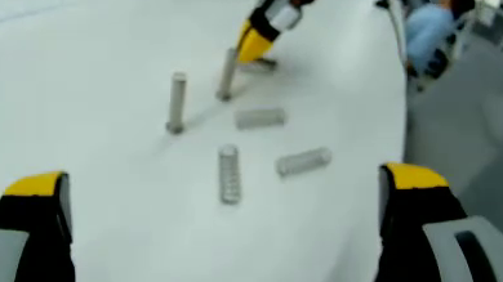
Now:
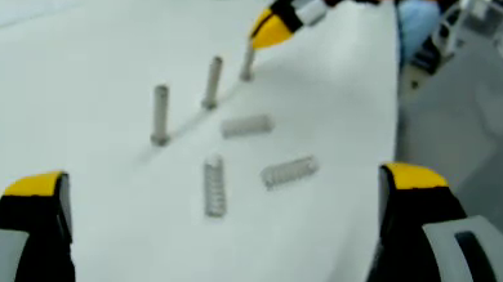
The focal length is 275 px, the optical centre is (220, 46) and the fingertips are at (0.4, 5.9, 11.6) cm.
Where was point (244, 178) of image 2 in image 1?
[258, 167]
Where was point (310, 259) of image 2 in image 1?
[322, 248]
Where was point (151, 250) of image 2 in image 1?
[164, 238]
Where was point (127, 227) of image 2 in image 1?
[139, 215]
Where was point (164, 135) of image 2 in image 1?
[179, 124]
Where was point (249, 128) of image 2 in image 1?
[263, 119]
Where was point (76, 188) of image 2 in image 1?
[78, 187]
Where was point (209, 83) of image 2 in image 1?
[224, 75]
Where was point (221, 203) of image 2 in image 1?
[236, 191]
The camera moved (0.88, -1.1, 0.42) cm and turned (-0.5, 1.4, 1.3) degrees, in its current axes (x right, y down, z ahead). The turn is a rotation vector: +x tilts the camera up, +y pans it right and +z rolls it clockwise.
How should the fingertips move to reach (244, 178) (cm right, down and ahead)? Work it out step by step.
Match in image 1: (258, 167)
Lens distortion: too large to triangulate
Depth by eye ≈ 20.9 cm
Right of the camera ≈ 2.0 cm
Down from the camera ≈ 11.0 cm
Offset = (right, down, depth) − fingertips = (2.0, 11.0, 20.9) − (0.4, 5.9, 11.6) = (1.6, 5.1, 9.3) cm
If I closed now, would that point be between the fingertips? no
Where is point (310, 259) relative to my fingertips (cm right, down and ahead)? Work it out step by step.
Match in image 1: (322, 248)
Lens distortion: too large to triangulate
Depth by eye ≈ 14.2 cm
Right of the camera ≈ 6.3 cm
Down from the camera ≈ 15.0 cm
Offset = (right, down, depth) − fingertips = (6.3, 15.0, 14.2) − (0.4, 5.9, 11.6) = (5.9, 9.1, 2.6) cm
If I closed now, would that point be between the fingertips? no
